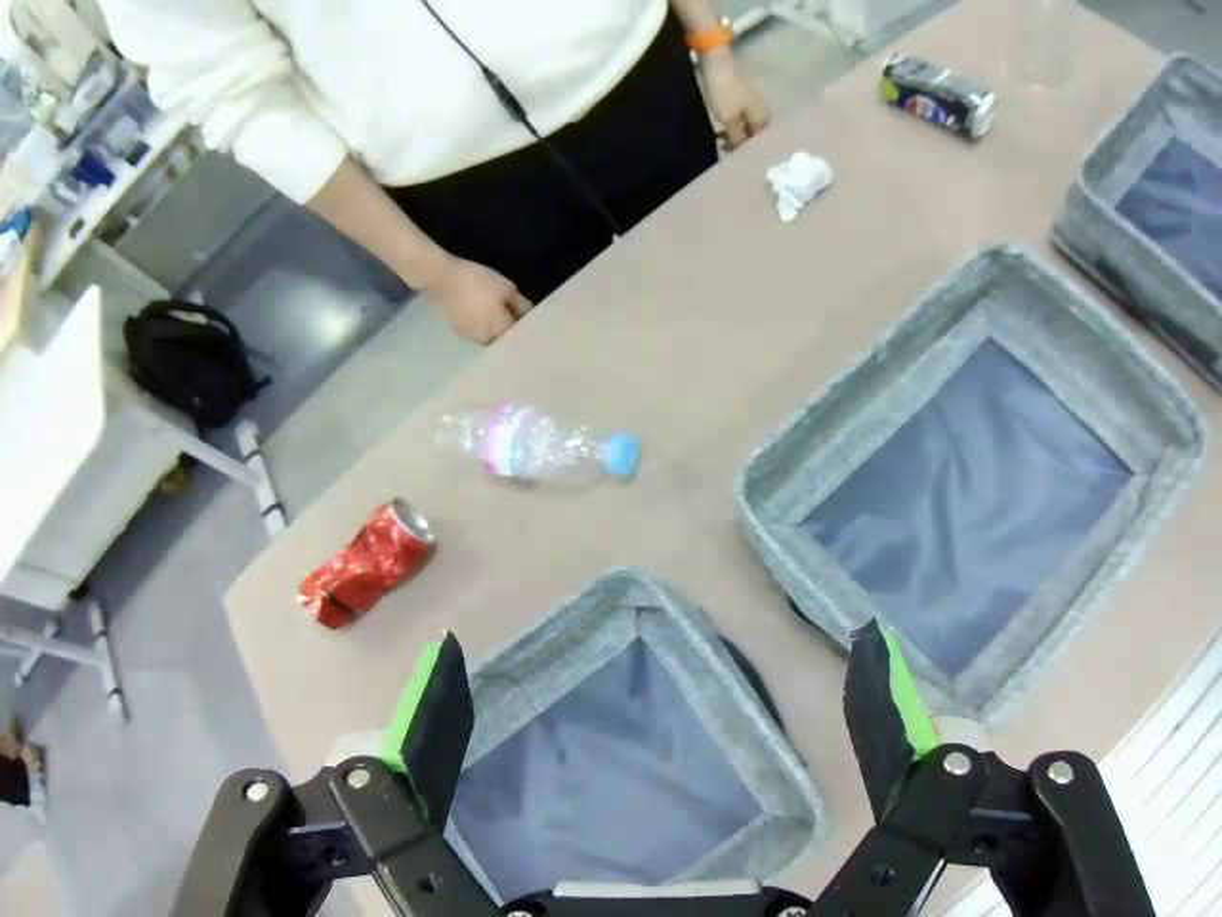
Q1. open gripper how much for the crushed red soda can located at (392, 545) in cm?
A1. 5.2 centimetres

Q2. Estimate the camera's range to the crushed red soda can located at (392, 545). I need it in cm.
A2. 54.1 centimetres

